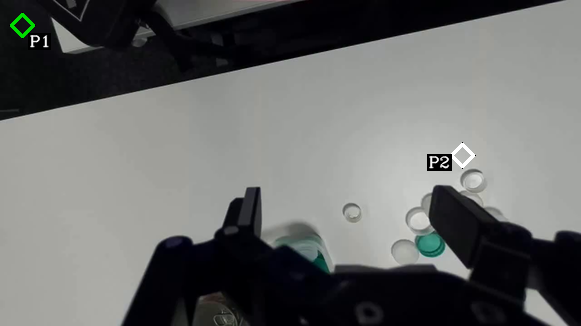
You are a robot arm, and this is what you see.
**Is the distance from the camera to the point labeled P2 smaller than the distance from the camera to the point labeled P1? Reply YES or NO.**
YES

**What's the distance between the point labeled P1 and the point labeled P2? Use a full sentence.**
The real-world distance between the point labeled P1 and the point labeled P2 is approximately 173.0 cm.

